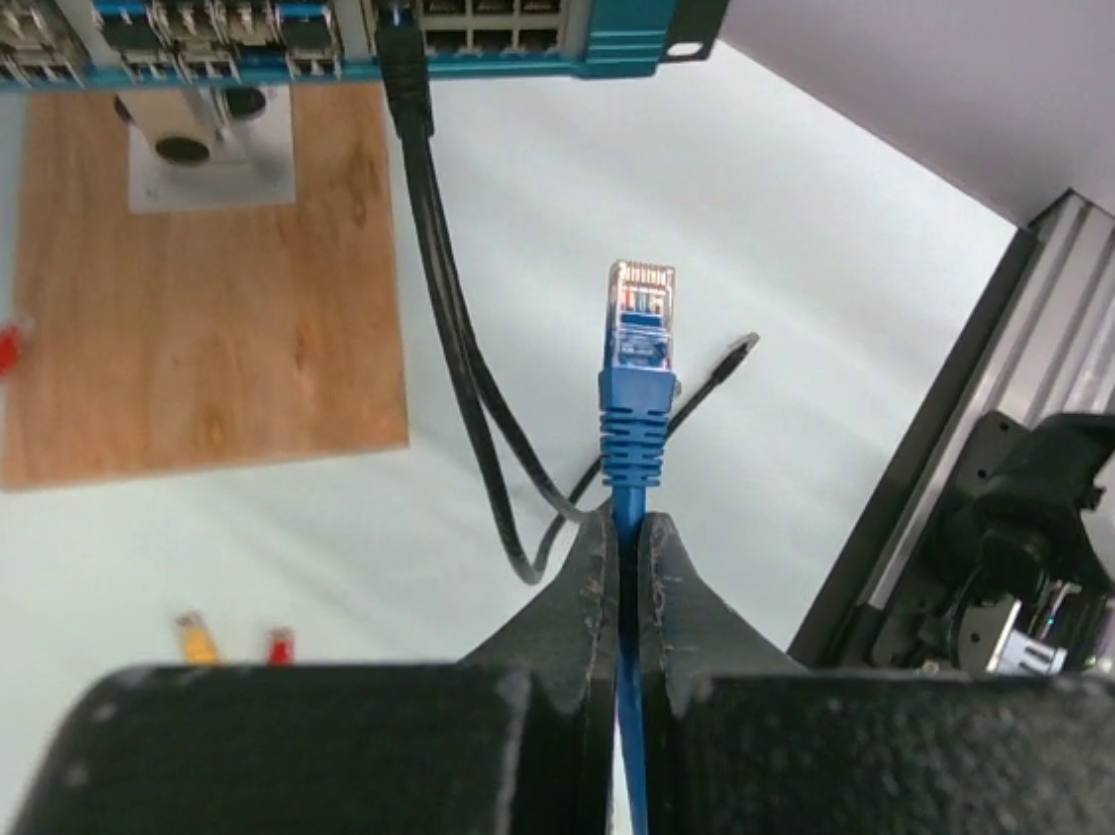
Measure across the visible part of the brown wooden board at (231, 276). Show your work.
Physical span ≈ 21.9 cm
Opposite edges: (15, 292), (392, 265)
Span in the image = √((392 - 15)² + (292 - 265)²) = 378 px
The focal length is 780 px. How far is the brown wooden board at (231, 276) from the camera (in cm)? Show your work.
Distance from the camera = focal length × physical span / span in the image = 780 × 21.9 / 378 = 45.2 cm
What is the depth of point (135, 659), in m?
0.416
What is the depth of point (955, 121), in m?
0.619
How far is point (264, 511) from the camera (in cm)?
44.9
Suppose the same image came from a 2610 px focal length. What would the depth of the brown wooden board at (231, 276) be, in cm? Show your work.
Distance from the camera = focal length × physical span / span in the image = 2610 × 21.9 / 378 = 151.2 cm
